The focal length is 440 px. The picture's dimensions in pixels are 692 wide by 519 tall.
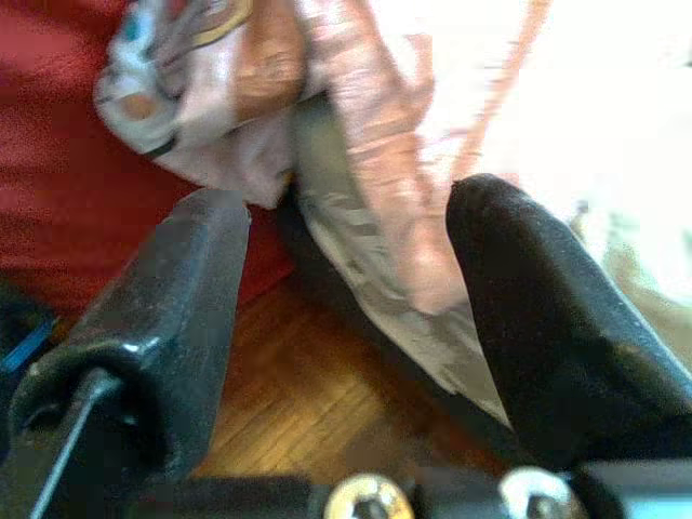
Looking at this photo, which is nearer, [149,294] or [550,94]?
[149,294]

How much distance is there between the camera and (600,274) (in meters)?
0.062

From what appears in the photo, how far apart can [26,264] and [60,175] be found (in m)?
0.128

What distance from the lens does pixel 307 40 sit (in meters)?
0.328

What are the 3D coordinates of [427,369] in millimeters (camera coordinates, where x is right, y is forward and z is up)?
(86, 461, -126)

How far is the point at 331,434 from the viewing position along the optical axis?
619 millimetres

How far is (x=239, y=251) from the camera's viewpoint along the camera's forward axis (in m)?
0.088

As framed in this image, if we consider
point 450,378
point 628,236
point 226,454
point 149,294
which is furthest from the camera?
point 226,454

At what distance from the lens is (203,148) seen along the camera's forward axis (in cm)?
38.6

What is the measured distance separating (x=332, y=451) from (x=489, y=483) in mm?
615

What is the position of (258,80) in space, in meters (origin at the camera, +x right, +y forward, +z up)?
(-0.068, 0.334, 0.132)

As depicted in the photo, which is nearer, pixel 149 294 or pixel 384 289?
pixel 149 294

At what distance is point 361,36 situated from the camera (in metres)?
0.319

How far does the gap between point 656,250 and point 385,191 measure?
0.590 feet

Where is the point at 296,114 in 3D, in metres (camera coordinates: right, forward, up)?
(-0.042, 0.366, 0.116)

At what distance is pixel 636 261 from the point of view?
0.269 m

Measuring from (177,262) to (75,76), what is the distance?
438 mm

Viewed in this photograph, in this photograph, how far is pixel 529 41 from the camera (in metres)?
0.312

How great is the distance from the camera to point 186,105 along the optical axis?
34.9 cm

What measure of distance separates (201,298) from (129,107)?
40.7 cm

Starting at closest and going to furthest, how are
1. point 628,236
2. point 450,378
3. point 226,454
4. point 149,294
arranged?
point 149,294
point 628,236
point 450,378
point 226,454

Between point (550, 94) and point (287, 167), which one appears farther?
point (287, 167)
